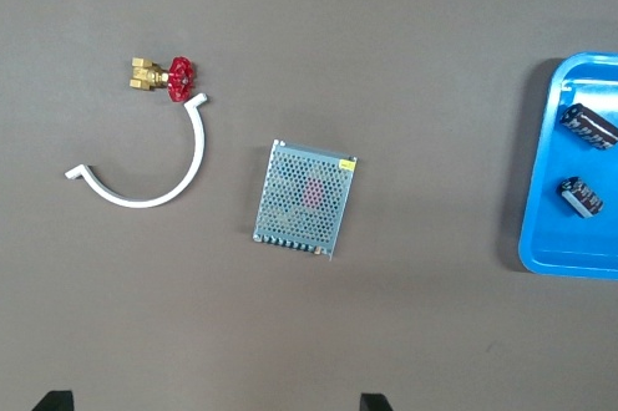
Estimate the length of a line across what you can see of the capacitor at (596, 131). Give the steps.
True size ≈ 6.8 cm
Opposite edges: (565, 110), (615, 144)
Size in the image = √((615 - 565)² + (144 - 110)²) = 60 px
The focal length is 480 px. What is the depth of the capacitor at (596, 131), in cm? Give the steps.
Depth = focal length · true size / size in the image = 480 · 6.8 / 60 = 54.4 cm
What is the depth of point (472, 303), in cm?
63.9
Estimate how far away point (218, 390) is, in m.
0.676
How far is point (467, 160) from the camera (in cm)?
60.1
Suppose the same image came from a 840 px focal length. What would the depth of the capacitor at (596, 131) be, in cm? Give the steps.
Depth = focal length · true size / size in the image = 840 · 6.8 / 60 = 95.2 cm
